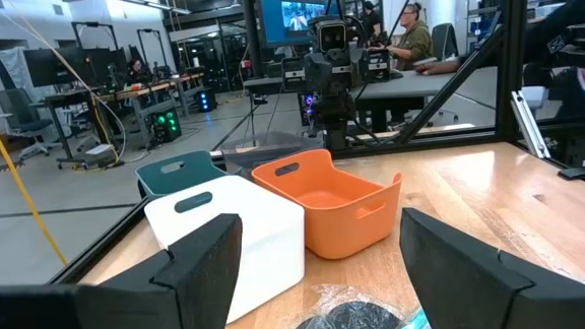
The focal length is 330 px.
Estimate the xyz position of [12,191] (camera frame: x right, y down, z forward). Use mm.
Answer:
(-3058, 294, 3526)

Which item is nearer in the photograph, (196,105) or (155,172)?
(155,172)

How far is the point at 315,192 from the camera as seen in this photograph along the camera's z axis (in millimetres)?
551

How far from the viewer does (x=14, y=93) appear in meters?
4.199

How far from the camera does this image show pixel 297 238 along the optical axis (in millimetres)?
345

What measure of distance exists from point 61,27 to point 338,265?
5720 mm

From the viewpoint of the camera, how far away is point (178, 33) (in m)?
5.029

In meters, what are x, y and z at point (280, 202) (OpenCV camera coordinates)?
(-0.014, 0.044, 0.380)

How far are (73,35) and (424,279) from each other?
587.1 centimetres

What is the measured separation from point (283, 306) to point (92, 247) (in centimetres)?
31.9

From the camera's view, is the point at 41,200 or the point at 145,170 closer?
the point at 145,170

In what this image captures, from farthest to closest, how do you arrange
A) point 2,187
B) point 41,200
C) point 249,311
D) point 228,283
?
point 2,187, point 41,200, point 249,311, point 228,283

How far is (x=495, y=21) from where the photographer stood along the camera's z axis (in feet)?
2.095

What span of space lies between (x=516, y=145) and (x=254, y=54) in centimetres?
99.5

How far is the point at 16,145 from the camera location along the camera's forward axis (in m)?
4.636

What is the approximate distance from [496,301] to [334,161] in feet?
2.167

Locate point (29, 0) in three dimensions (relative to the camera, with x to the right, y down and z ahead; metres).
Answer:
(-3.567, -2.228, 4.365)

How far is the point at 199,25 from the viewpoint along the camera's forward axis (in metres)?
5.039

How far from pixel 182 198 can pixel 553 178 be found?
555mm

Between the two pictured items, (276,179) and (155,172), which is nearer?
(276,179)

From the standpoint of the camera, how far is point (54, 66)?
387.8 cm

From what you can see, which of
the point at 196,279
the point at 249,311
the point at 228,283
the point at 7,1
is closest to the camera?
the point at 196,279

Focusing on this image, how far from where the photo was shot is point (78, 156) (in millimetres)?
4023
